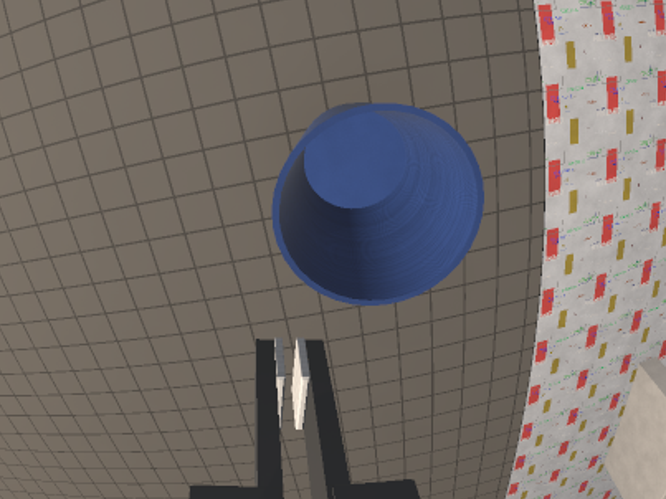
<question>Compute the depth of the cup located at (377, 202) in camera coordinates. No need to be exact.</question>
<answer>283 mm</answer>
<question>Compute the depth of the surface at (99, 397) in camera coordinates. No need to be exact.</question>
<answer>340 mm</answer>
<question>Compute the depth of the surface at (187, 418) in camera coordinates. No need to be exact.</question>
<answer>355 mm</answer>
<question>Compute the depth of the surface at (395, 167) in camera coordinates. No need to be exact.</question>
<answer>274 mm</answer>
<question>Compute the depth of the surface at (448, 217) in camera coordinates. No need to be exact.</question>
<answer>229 mm</answer>
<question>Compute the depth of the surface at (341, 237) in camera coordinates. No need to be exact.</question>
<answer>257 mm</answer>
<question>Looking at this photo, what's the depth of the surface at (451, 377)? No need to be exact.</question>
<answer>359 mm</answer>
